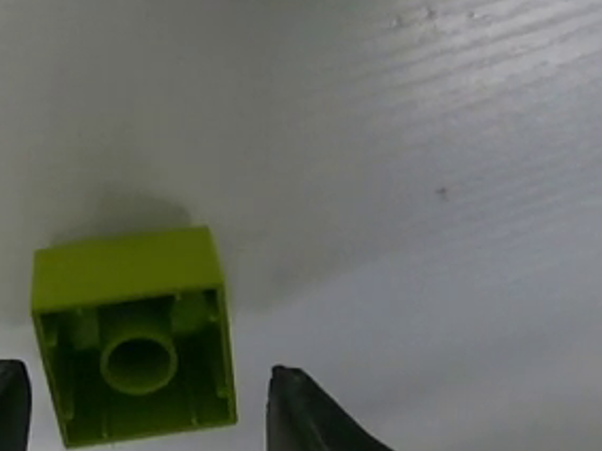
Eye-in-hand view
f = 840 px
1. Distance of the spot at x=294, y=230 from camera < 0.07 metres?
No
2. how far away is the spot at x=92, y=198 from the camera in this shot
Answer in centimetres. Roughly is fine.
15 centimetres
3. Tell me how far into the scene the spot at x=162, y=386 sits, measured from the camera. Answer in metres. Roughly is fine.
0.14 metres
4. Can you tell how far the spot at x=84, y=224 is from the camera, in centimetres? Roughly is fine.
15 centimetres
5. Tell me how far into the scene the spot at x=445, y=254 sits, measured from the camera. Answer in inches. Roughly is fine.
7 inches
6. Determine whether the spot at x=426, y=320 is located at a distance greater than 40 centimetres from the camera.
No
